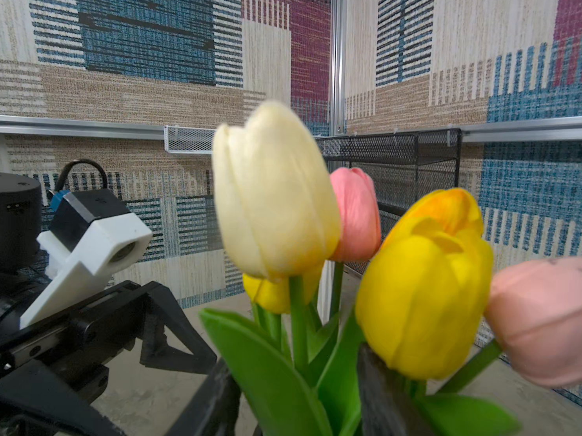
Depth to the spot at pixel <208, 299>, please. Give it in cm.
75.5 cm

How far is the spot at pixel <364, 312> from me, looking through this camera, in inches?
3.3 in

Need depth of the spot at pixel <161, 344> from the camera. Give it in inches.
9.5 in

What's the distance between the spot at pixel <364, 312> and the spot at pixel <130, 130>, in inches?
25.3 in

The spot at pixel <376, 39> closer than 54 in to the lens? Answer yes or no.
Yes

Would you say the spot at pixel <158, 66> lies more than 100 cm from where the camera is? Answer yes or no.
No

